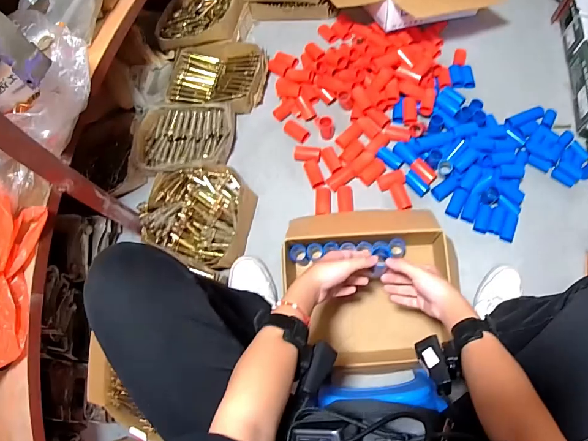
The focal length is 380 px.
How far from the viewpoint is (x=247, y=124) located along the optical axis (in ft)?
2.709

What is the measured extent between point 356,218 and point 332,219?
0.156 ft

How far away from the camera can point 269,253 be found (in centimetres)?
73.3

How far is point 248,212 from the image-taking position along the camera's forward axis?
2.397 ft

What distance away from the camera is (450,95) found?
2.429 feet

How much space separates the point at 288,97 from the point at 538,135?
0.556 m

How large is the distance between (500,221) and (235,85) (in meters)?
0.653

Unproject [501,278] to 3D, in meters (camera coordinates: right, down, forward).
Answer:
(0.374, 0.106, 0.606)

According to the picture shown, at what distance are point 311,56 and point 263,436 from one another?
2.504 ft

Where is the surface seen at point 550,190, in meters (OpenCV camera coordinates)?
(0.546, -0.075, 0.675)

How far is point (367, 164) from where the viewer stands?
0.729m

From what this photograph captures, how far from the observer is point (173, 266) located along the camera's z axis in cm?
37.1

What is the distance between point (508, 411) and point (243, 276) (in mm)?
508

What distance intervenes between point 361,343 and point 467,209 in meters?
0.331

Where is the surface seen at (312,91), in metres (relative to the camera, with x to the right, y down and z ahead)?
(0.027, -0.277, 0.788)

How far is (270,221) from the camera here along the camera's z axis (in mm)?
759

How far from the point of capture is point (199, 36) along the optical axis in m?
0.797

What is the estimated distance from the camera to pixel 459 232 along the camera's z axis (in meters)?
0.686
